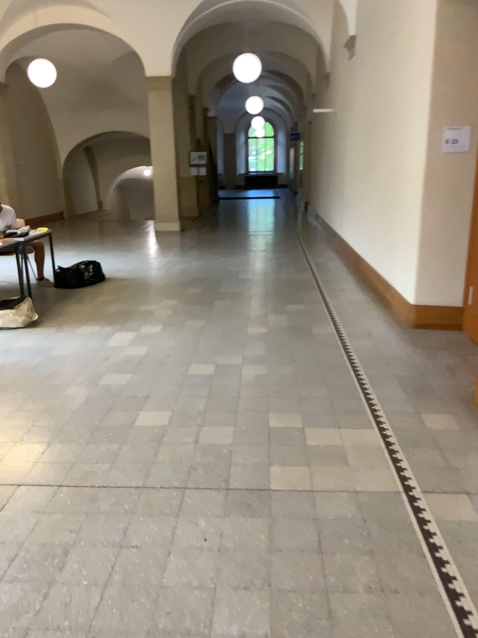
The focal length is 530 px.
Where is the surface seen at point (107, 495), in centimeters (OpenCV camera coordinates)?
(-60, 85, 243)

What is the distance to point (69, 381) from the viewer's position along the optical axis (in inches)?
146

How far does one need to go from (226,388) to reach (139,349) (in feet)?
3.54

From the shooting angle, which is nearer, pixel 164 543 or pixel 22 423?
pixel 164 543

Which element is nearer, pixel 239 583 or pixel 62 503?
pixel 239 583

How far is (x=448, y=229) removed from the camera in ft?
14.9

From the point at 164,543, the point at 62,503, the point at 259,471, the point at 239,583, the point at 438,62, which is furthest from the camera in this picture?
the point at 438,62

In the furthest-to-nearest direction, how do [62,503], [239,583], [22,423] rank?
1. [22,423]
2. [62,503]
3. [239,583]

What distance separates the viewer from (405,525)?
86.8 inches

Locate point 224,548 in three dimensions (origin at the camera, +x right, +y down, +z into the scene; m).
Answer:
(-0.06, 0.94, 2.09)

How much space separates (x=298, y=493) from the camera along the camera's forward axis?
95.9 inches

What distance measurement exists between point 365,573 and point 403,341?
271cm

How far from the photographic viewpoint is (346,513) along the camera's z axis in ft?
7.52

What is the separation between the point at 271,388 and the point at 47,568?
6.20 ft

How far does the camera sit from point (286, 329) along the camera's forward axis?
15.6 ft

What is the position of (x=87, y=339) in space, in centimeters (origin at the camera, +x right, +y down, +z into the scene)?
(-131, 23, 457)

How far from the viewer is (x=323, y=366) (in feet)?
12.8

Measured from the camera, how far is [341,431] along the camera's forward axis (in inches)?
117

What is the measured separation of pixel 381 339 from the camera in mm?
4449

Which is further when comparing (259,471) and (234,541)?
(259,471)

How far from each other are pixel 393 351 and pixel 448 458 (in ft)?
5.09

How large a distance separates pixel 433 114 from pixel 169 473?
357 centimetres

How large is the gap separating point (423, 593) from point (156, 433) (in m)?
1.62
